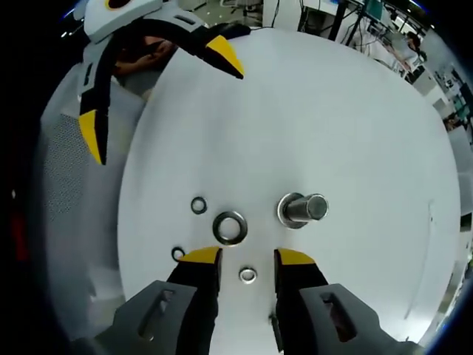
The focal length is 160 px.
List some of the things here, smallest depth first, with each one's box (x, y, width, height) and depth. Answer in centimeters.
- metal cylindrical pin: [284, 194, 44, 29], 9.4 cm
- silver metal ring: [239, 267, 18, 18], 14.4 cm
- silver metal ring: [276, 193, 31, 36], 15.0 cm
- silver metal ring: [212, 211, 36, 35], 15.4 cm

